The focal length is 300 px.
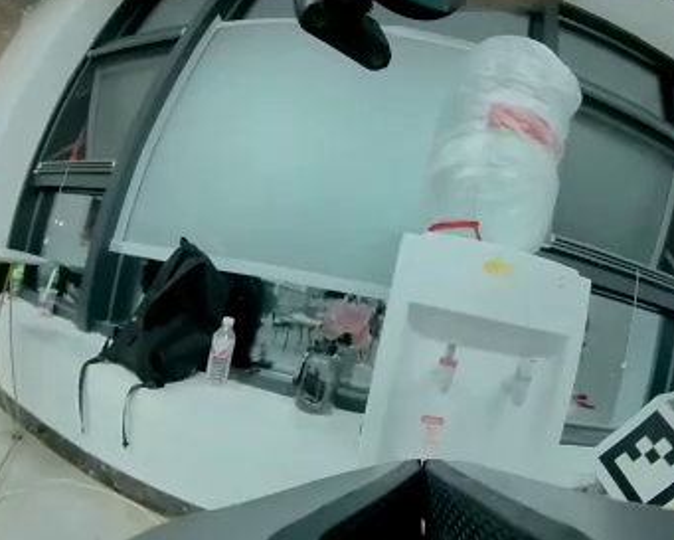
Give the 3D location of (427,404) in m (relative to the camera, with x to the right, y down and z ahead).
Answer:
(0.135, 0.209, 0.415)

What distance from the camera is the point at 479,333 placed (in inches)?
16.01

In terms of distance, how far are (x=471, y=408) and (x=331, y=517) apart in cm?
42.5

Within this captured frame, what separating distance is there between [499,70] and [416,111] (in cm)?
85.6

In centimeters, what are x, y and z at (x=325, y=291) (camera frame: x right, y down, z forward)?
(-5.0, 8.8, 124.2)

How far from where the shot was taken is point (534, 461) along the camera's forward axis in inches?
13.55

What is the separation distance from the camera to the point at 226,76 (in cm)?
150.2

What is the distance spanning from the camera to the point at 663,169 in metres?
0.99

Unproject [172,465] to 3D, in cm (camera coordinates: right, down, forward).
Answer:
(-54.0, 56.6, 78.9)

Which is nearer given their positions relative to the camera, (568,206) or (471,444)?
(471,444)

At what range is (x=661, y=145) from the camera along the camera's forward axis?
1003 millimetres

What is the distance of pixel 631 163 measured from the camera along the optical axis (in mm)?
1044

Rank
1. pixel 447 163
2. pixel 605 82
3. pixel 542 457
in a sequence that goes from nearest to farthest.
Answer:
pixel 542 457 < pixel 447 163 < pixel 605 82

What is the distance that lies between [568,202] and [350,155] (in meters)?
1.00

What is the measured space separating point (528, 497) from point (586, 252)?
50.70 inches

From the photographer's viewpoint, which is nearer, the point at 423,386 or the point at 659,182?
the point at 423,386

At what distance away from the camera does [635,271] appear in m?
0.86

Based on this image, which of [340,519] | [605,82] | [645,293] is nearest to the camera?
[340,519]

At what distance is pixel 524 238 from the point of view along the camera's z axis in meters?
0.47

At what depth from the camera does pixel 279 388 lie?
1076 millimetres

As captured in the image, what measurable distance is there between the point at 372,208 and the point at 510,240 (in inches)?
31.85

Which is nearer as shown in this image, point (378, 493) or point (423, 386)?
point (378, 493)

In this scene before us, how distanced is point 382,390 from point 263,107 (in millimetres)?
1452
